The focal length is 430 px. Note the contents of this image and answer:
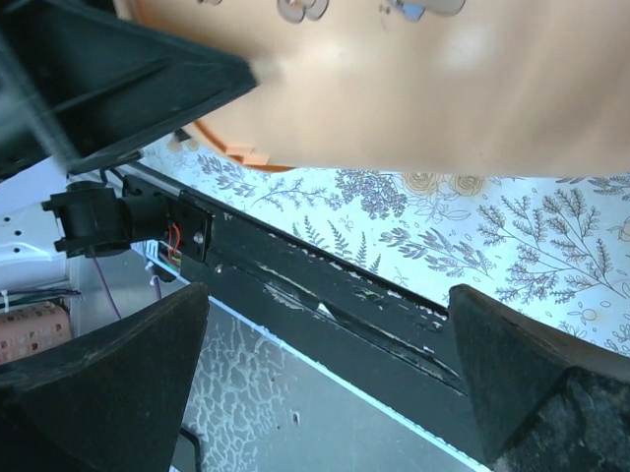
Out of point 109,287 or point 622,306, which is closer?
point 622,306

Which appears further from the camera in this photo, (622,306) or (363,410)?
(363,410)

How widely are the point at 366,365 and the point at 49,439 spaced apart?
1.300 ft

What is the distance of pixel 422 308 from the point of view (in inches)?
15.48

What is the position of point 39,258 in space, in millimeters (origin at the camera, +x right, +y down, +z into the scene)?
(-301, 24, 473)

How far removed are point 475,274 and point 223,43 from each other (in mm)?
272

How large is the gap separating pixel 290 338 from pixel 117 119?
36.5 cm

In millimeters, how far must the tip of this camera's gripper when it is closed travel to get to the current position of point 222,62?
106

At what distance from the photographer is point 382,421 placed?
0.439 meters

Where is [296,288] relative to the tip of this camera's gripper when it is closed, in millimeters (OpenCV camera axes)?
(-25, 40, 336)

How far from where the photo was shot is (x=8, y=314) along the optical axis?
0.790 meters

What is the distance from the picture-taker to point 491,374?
0.110 metres

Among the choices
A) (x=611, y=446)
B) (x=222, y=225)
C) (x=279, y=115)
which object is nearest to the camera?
(x=611, y=446)

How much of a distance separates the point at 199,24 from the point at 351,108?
3.00 inches

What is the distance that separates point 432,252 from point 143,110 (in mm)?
274

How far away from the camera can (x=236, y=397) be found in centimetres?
58.3

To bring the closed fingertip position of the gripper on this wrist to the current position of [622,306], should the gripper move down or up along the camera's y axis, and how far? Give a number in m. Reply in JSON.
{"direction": "down", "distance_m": 0.031}

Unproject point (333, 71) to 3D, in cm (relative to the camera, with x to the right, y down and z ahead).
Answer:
(0.8, -6.9, 17.9)

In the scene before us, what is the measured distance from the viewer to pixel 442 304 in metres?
0.381

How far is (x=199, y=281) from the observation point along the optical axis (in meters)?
0.589

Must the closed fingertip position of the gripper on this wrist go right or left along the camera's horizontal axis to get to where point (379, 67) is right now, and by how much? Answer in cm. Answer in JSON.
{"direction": "right", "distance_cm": 2.2}

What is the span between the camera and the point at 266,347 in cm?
52.9

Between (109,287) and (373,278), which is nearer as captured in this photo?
(373,278)

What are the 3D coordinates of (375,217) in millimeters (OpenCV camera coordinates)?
(59, -18, 410)

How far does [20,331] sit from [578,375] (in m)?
0.953

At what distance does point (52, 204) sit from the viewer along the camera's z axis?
0.474 metres

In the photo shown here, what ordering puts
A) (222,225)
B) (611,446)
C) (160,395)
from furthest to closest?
1. (222,225)
2. (160,395)
3. (611,446)
